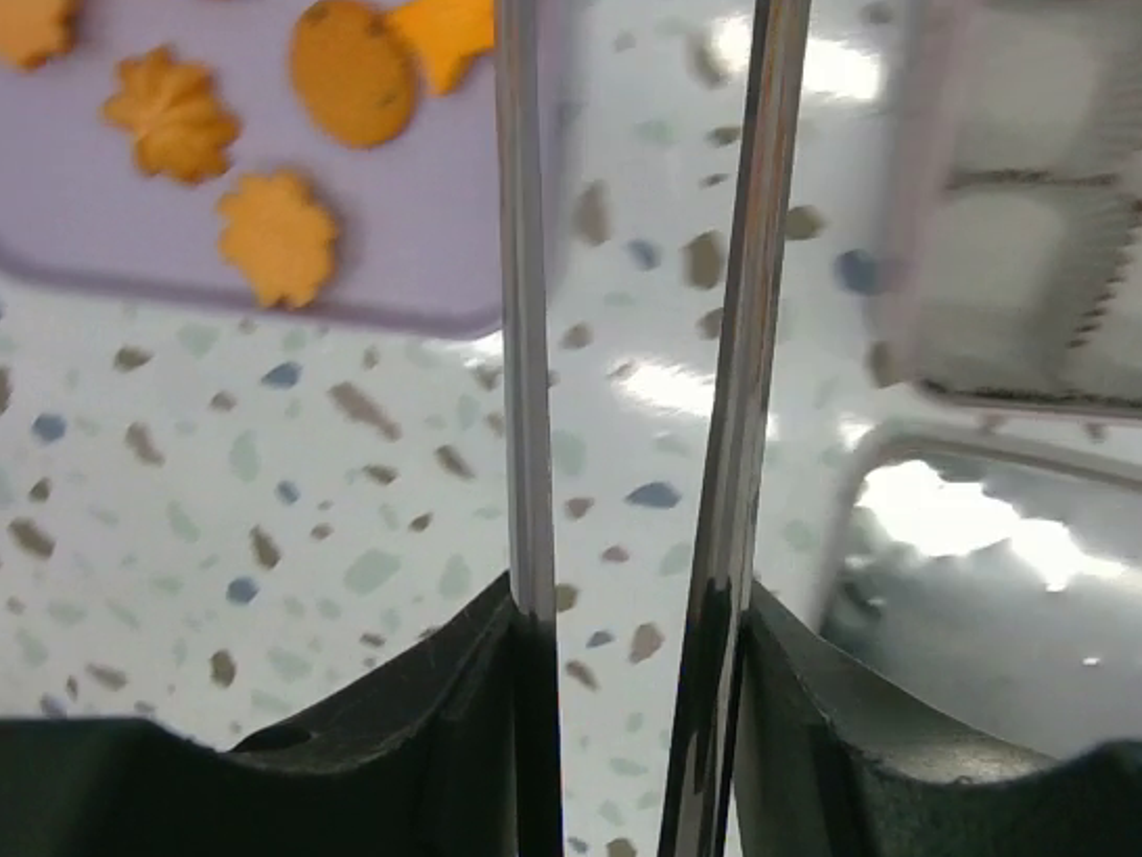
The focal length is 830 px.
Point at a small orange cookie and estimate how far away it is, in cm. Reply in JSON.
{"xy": [277, 239], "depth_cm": 27.4}
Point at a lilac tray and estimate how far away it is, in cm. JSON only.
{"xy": [49, 201], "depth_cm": 29.2}
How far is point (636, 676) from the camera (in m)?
0.35
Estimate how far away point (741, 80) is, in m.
0.25
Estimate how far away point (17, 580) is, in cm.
36.6
